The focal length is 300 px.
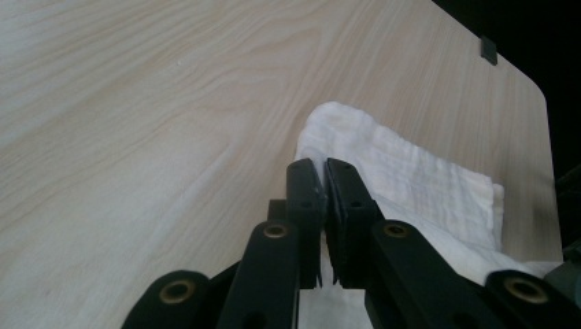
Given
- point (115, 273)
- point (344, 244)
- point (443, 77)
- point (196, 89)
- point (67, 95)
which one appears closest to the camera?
point (344, 244)

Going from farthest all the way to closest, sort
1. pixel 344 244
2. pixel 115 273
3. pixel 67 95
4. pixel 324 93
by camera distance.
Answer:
pixel 324 93 → pixel 67 95 → pixel 115 273 → pixel 344 244

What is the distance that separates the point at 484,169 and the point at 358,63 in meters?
0.125

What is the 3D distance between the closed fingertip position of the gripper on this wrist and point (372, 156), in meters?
0.079

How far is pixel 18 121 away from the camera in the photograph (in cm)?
11.6

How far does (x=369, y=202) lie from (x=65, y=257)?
0.342 ft

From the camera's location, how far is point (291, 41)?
0.205m

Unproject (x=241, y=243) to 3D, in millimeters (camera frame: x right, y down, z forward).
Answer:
(-21, 34, 128)

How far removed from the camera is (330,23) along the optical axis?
9.22 inches

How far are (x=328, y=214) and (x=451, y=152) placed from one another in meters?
0.169

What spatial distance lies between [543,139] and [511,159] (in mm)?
77

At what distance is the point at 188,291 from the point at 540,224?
264 millimetres

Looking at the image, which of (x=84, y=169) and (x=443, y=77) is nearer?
(x=84, y=169)

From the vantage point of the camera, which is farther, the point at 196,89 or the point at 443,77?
the point at 443,77

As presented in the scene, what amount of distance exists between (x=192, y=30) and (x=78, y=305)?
14.7 cm

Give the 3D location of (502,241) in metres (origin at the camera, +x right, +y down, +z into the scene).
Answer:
(0.139, 0.051, 0.194)

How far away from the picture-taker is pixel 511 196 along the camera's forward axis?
0.223 meters

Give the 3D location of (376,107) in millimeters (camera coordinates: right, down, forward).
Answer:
(60, -40, 207)

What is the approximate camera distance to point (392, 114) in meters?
0.211

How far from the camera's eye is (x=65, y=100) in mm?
126

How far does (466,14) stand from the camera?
0.393m

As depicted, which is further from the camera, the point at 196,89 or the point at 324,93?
the point at 324,93

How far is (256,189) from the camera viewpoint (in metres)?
0.143

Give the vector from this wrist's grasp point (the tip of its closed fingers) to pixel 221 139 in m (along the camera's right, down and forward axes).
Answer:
(-0.044, -0.020, 0.034)

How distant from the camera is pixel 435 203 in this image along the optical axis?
0.597ft

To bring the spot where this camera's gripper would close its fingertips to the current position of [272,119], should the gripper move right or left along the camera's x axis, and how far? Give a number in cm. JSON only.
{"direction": "left", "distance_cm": 2.0}

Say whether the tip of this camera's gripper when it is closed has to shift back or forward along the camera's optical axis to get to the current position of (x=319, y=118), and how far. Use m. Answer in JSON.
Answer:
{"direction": "forward", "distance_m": 0.063}
